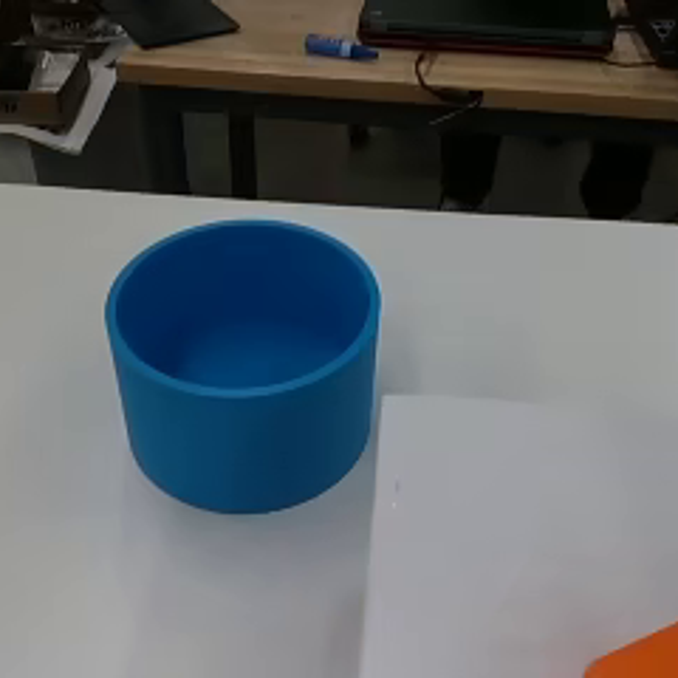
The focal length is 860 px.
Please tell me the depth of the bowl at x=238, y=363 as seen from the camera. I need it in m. about 0.607 m
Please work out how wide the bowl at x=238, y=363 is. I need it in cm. about 15.0 cm
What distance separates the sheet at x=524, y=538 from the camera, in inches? about 11.9 in
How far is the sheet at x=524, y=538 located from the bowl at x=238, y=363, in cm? about 33.0 cm
